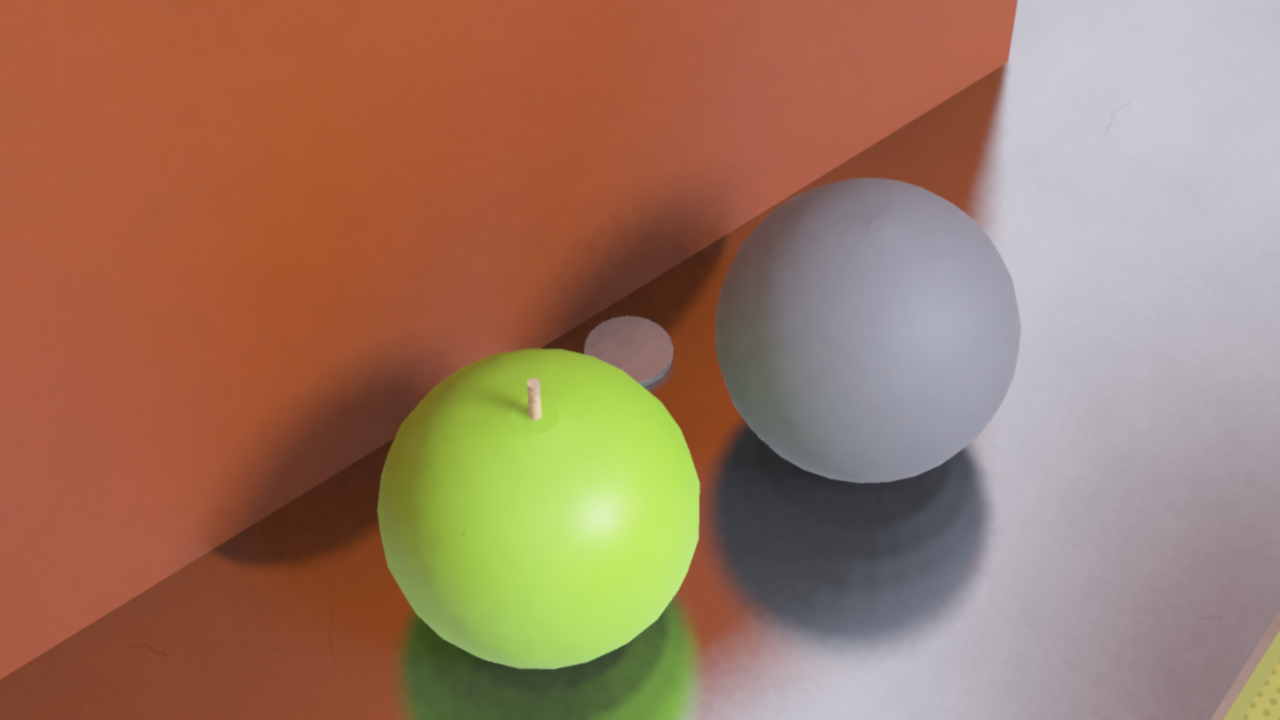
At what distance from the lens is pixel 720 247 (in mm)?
611

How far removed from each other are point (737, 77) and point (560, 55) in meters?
0.063

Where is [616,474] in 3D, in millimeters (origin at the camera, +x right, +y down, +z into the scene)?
(-5, 23, 495)

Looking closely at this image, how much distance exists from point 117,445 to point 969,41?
24.7 centimetres

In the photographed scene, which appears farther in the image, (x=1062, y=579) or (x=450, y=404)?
(x=1062, y=579)

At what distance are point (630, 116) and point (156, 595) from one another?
0.484 ft

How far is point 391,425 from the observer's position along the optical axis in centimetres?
56.9

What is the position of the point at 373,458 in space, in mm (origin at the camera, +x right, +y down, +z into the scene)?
(-61, 22, 569)

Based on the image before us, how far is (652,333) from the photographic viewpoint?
23.24 inches

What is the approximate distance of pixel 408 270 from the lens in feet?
1.761

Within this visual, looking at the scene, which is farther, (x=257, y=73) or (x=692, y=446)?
(x=692, y=446)

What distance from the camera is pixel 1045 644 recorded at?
537 millimetres

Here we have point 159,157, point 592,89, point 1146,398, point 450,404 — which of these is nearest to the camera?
point 159,157

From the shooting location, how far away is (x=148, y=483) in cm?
52.3

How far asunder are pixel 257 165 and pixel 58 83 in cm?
5.6

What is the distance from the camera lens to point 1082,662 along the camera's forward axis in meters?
0.534

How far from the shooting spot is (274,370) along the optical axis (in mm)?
527
